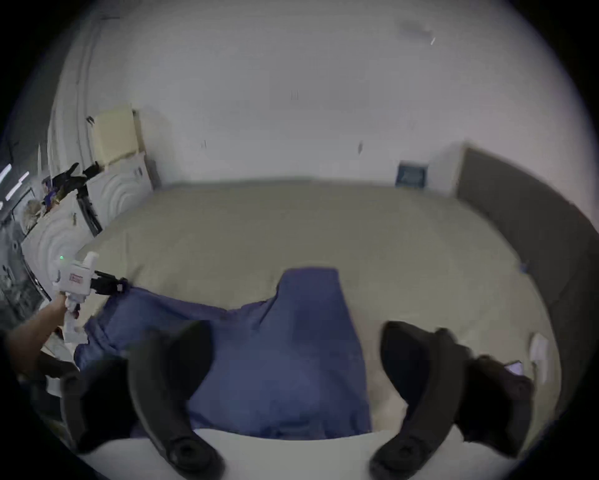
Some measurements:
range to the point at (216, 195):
0.783 m
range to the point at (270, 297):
0.313 m
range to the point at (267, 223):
0.528 m
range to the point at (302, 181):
0.861 m
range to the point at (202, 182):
1.035 m
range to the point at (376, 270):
0.348 m
